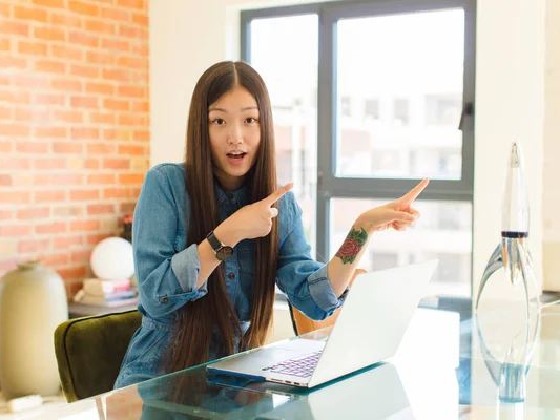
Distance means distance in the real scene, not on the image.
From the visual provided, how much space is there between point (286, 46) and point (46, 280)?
6.01 ft

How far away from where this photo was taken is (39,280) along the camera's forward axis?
12.0ft

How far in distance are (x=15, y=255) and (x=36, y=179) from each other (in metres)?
0.41

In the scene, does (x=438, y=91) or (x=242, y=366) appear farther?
(x=438, y=91)

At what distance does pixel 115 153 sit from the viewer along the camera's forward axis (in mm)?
4332

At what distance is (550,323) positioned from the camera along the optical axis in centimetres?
194

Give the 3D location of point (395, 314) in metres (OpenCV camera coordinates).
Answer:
(0.21, 0.19, 1.40)

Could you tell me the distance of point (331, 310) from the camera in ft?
6.11

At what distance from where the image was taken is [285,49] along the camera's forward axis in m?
4.30

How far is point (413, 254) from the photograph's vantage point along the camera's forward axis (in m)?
4.02

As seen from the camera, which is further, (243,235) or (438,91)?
(438,91)

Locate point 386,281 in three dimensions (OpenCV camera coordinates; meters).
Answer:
(0.18, 0.12, 1.29)

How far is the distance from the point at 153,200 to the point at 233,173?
20 cm

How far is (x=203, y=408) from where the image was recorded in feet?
3.65

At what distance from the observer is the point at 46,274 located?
372 cm

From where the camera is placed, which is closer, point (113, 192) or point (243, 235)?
point (243, 235)

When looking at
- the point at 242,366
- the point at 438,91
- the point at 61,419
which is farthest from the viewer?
the point at 438,91

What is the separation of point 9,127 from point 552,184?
8.48 feet

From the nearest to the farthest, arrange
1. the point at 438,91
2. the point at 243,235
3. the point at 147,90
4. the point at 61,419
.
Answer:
the point at 61,419 < the point at 243,235 < the point at 438,91 < the point at 147,90

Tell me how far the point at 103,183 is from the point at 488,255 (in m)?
2.15

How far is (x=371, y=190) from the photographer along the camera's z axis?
3938 mm

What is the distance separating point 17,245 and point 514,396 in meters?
3.15

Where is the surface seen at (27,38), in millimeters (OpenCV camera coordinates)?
(-1285, -876, 3871)
